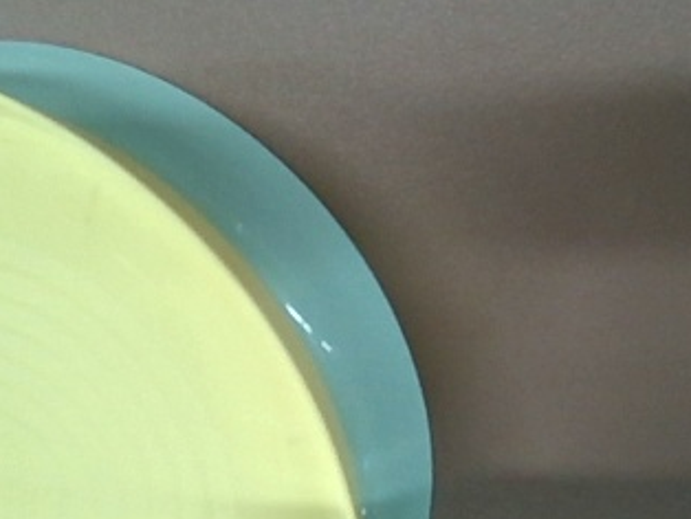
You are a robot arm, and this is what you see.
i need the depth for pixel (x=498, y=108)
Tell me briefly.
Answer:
Somewhere near 154 mm.
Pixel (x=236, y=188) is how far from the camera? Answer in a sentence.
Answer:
The camera is 173 mm from pixel (x=236, y=188).
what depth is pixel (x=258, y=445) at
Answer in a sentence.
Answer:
Pixel (x=258, y=445) sits about 169 mm away.
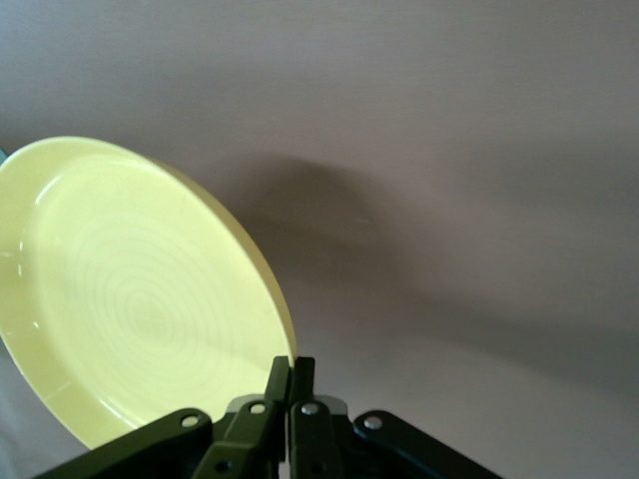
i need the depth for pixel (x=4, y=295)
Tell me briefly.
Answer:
Somewhere near 205 mm.
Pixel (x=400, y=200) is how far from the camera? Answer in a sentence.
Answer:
The camera is 220 mm from pixel (x=400, y=200).
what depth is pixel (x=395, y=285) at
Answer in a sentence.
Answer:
Pixel (x=395, y=285) sits about 242 mm away.
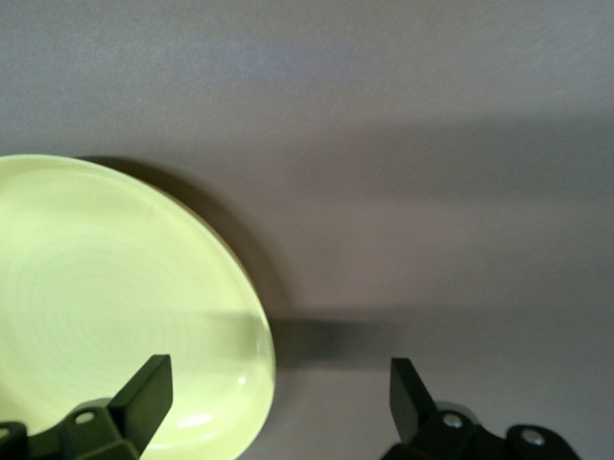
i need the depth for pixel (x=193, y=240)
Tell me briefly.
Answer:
Somewhere near 164 mm.
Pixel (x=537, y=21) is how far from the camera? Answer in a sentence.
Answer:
The camera is 127 mm from pixel (x=537, y=21).
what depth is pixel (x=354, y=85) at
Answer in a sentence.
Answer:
Pixel (x=354, y=85) sits about 140 mm away.
